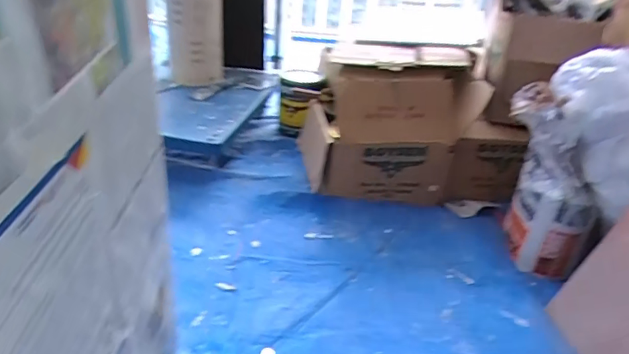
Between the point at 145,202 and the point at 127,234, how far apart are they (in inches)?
2.51

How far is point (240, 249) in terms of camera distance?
1206 mm

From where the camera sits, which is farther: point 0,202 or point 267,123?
point 267,123

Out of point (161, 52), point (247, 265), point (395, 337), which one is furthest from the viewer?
point (161, 52)

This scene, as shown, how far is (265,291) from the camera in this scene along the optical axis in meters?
1.080

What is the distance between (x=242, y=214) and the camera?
130.6cm

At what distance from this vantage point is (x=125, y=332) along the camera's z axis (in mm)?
513

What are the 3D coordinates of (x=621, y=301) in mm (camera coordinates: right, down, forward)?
(588, 239, 942)

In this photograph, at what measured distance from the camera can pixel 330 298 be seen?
1087mm

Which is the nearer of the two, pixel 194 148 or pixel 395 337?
pixel 395 337

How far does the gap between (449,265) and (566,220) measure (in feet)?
0.924

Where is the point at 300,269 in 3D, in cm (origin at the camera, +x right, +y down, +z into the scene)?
(-3.3, 21.9, 116.5)

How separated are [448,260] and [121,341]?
87.6 cm

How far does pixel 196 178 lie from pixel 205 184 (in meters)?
0.035

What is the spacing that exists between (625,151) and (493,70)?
31.91 inches

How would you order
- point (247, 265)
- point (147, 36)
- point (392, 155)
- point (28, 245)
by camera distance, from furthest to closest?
point (392, 155)
point (247, 265)
point (147, 36)
point (28, 245)

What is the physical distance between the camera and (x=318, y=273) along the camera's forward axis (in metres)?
1.158

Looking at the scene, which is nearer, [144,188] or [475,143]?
[144,188]

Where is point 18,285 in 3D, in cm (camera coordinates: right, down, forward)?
(-18.5, 6.8, 30.6)

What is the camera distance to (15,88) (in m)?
0.281

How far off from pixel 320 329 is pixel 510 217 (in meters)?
0.671

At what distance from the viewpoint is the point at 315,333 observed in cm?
99.6

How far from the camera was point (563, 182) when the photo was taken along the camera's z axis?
1127 millimetres
